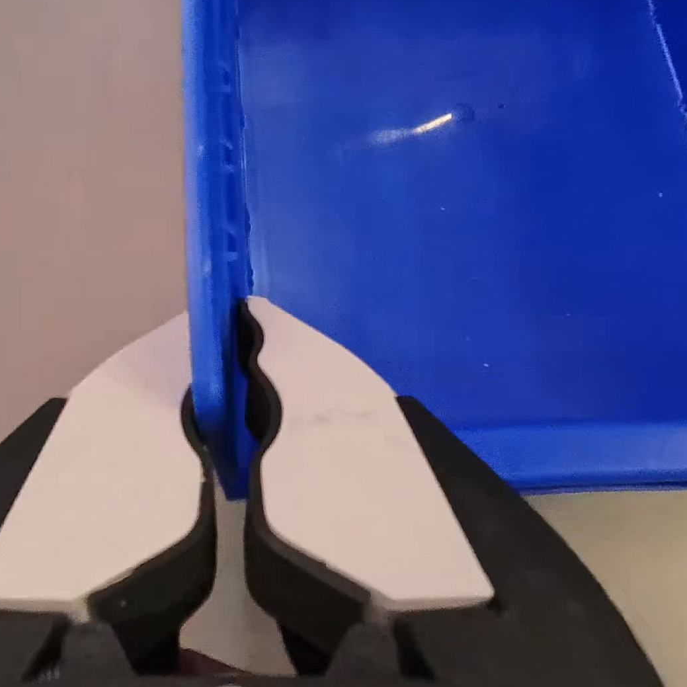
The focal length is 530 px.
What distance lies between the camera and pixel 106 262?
191mm

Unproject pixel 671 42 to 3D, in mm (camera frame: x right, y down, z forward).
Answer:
(129, -123, 254)

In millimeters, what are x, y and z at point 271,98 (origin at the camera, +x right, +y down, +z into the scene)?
(-31, -98, 214)

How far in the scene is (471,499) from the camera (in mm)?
80

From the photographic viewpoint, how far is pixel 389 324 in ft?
0.662

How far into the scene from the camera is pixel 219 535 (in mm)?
172

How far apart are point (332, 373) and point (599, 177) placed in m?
0.178

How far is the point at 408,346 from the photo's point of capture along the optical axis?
20.2 centimetres

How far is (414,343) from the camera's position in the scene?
0.202m

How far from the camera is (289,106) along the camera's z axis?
0.215 m

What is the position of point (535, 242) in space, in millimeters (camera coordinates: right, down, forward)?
(68, -38, 221)

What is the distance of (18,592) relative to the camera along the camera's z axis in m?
0.056

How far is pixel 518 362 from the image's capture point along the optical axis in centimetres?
20.8
